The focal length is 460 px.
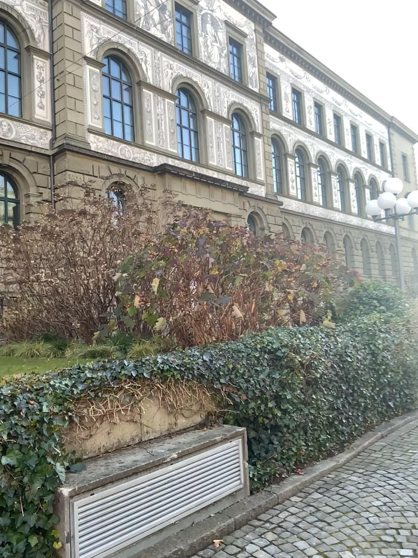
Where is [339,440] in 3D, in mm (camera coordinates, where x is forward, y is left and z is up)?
(4930, -1397, -1776)

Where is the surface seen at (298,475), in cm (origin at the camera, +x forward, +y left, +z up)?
(425, -83, -185)

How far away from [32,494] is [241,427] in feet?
6.81

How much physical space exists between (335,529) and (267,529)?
1.56 feet

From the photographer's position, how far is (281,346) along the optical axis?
484 centimetres

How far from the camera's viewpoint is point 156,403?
3717mm

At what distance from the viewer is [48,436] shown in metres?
2.73

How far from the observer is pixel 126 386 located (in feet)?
11.4

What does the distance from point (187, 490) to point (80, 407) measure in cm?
101

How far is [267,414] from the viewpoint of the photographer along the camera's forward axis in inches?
173

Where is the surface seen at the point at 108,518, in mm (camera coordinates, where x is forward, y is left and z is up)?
(2850, 609, -1508)

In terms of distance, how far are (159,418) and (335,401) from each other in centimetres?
215

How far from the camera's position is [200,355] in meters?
4.17

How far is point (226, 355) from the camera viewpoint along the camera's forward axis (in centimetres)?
432

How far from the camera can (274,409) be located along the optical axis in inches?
173

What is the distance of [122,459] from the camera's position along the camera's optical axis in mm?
3045
